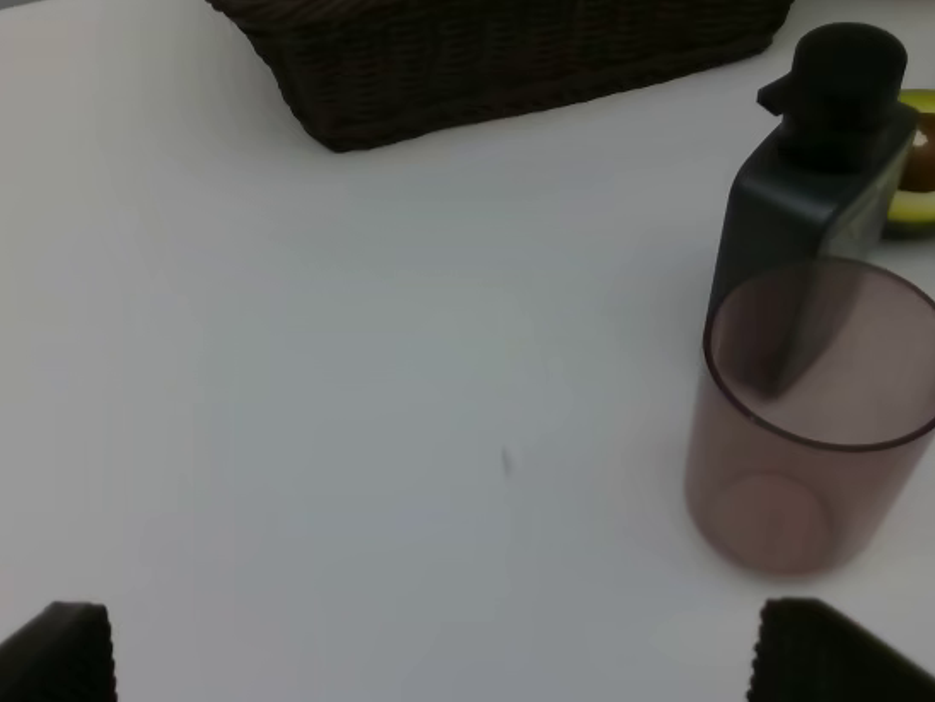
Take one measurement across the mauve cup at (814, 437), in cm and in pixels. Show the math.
Real span ~ 10.5 cm
Endpoints: (796, 572), (838, 261)
Apparent span = sqrt((838 - 796)**2 + (572 - 261)**2) = 314 px
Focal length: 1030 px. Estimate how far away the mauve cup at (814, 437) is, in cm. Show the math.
Distance from the camera = focal length * real span / apparent span = 1030 * 10.5 / 314 = 34.4 cm
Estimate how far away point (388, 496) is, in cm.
39.2
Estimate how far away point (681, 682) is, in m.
0.344
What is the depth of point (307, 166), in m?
0.501
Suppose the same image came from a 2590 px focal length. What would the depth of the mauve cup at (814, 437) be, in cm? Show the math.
Distance from the camera = focal length * real span / apparent span = 2590 * 10.5 / 314 = 86.6 cm
